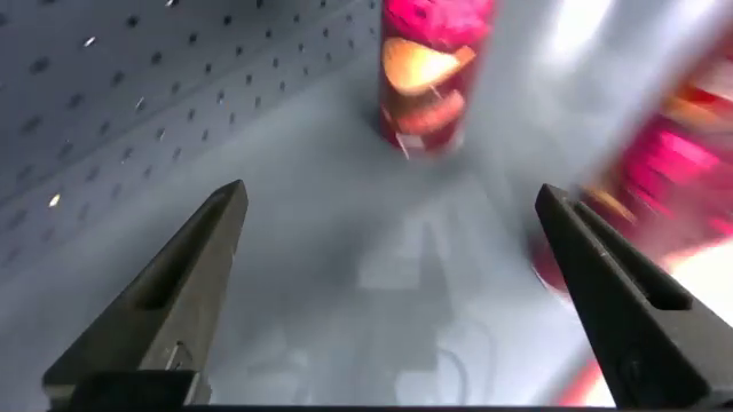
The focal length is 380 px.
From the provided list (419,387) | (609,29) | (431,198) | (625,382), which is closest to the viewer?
(625,382)

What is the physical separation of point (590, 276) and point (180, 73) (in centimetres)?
27.7

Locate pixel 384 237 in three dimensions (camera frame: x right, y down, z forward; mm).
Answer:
(11, 16, 262)

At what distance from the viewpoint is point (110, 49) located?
22.4cm

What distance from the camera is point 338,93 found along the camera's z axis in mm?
329

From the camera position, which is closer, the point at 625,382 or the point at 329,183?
the point at 625,382

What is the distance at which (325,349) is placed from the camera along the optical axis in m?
0.23

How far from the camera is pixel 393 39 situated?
8.39 inches

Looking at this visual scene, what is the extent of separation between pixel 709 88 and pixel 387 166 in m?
0.19

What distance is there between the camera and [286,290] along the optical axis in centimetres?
24.8

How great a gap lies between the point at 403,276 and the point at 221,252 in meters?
0.16

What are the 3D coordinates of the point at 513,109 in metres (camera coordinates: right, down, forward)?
(0.121, -0.087, 0.308)

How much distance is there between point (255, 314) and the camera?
0.24m

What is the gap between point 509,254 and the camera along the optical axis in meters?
0.25

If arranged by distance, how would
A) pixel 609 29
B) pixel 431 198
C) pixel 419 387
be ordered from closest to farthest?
pixel 419 387 → pixel 431 198 → pixel 609 29

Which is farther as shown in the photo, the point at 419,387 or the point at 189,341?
the point at 419,387

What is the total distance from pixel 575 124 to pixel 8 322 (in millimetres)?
435

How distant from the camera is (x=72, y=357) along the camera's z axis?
0.07m

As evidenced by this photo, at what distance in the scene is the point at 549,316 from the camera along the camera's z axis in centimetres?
22.8

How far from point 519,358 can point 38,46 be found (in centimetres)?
32.3

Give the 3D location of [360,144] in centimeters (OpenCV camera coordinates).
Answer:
(-0.6, -5.7, 30.2)
